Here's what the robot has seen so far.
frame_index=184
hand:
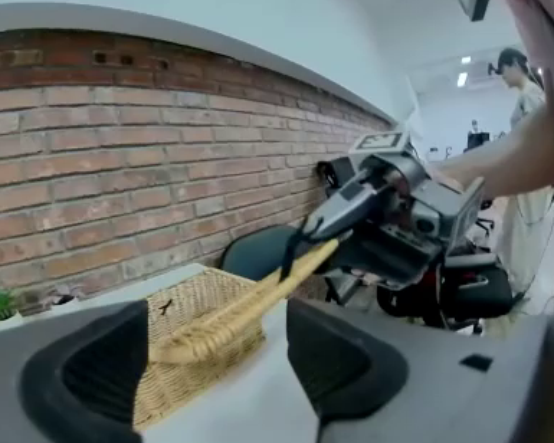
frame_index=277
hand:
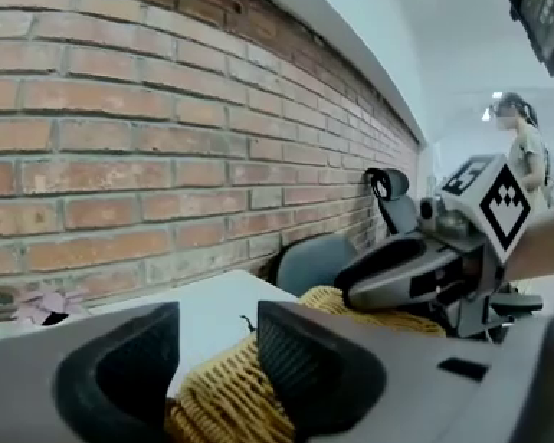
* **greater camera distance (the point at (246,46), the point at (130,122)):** The point at (246,46).
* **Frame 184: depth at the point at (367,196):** 21 cm.
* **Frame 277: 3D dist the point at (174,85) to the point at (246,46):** 22 cm.
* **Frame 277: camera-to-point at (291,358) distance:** 8 cm.
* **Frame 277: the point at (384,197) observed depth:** 91 cm.
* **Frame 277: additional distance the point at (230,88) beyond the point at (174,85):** 9 cm.
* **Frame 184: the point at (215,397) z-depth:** 25 cm.
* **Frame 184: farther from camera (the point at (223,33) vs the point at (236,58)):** The point at (236,58).
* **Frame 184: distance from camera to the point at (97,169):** 38 cm.
